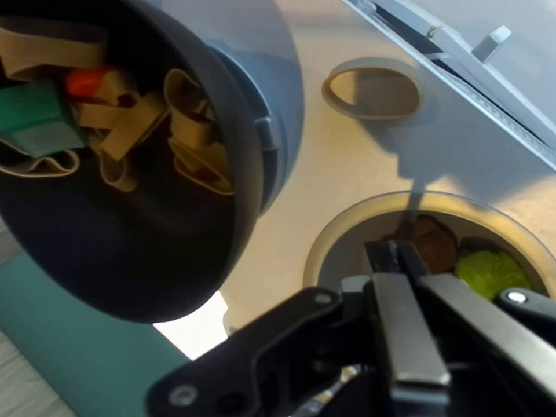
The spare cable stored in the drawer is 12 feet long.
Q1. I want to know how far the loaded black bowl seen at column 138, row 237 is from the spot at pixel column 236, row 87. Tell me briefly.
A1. roughly 12.6 cm

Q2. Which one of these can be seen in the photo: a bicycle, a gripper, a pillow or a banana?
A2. Gripper

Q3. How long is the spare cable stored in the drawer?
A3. 12 feet

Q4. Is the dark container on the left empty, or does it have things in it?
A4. It has several things in it.

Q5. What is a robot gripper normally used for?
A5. It is used for grasping and moving objects.

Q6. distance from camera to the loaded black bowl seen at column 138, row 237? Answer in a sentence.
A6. The camera is 27.5 cm from the loaded black bowl seen at column 138, row 237.

